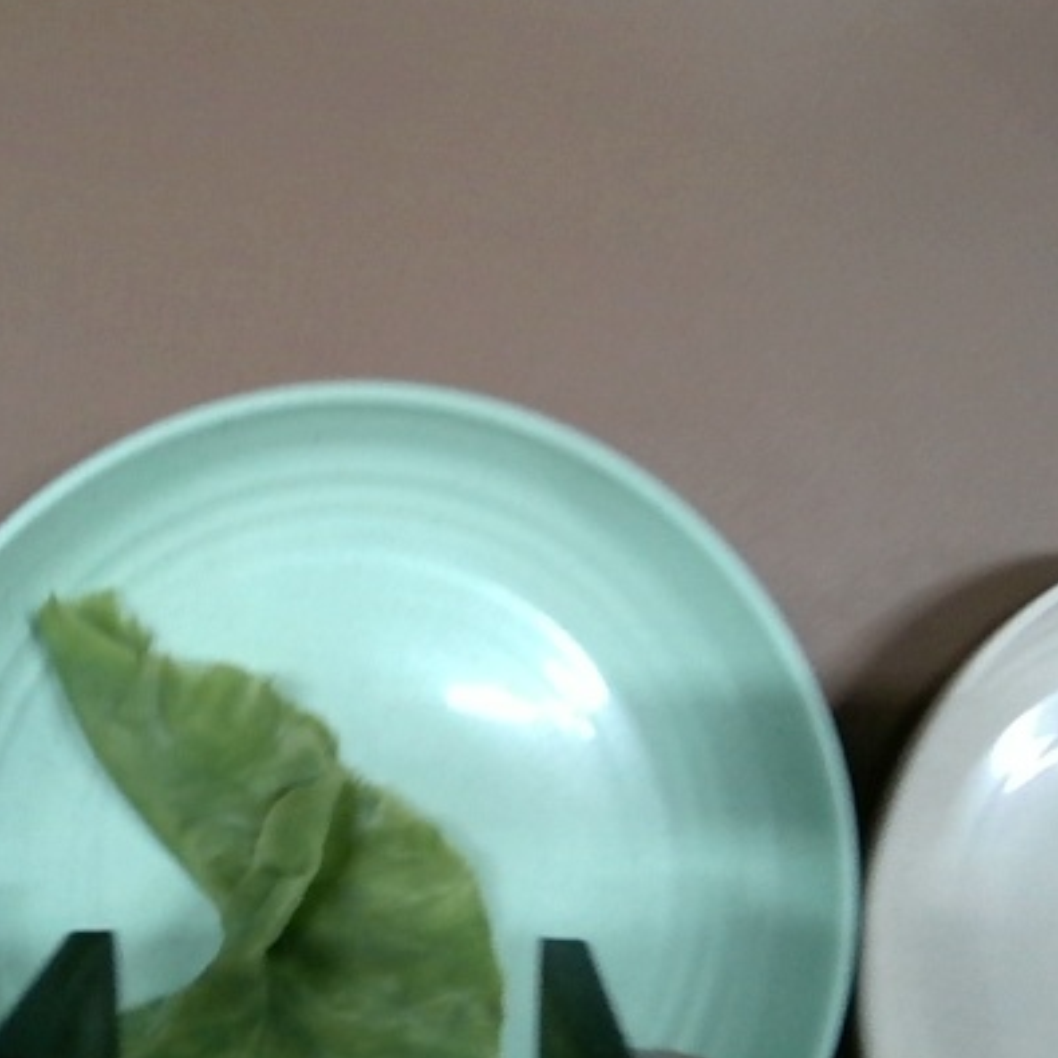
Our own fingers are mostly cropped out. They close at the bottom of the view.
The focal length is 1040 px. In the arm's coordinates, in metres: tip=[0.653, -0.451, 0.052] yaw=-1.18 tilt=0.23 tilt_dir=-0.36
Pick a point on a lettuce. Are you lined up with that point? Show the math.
Lettuce: at (290, 984)
Going straight down, the gripper lands at: (309, 958)
Offset right in the image ≈ -0.004 m
Offset up in the image ≈ -0.004 m
Image right, in the arm's axes = (cos(yaw), sin(yaw)) = (cos(-1.18), sin(-1.18)) = (0.381, -0.925)
Image up, in the arm's axes = (-sin(yaw), cos(yaw)) = (0.925, 0.381)
Move = offset right × image right + offset up × image up = -0.004 × (0.381, -0.925) + (-0.004) × (0.925, 0.381) = (-0.005, 0.002) m
Goal = tip + move = (0.653, -0.451) + (-0.005, 0.002) = (0.648, -0.449) m
Distance to move = √((-0.005)² + 0.002²) = 0.005 m
Lined up (within 0.02 m)? 0.005 < 0.02, so yes
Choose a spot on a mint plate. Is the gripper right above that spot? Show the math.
Mint plate: at (598, 636)
Going straight down, the gripper lands at: (309, 958)
Offset right in the image ≈ 0.062 m
Offset up in the image ≈ 0.062 m
Image right, in the arm's axes = (cos(yaw), sin(yaw)) = (cos(-1.18), sin(-1.18)) = (0.381, -0.925)
Image up, in the arm's axes = (-sin(yaw), cos(yaw)) = (0.925, 0.381)
Move = offset right × image right + offset up × image up = 0.062 × (0.381, -0.925) + 0.062 × (0.925, 0.381) = (0.081, -0.034) m
Goal = tip + move = (0.653, -0.451) + (0.081, -0.034) = (0.734, -0.485) m
Distance to move = √(0.081² + (-0.034)²) = 0.088 m
Lined up (within 0.02 m)? 0.088 ≥ 0.02, so no
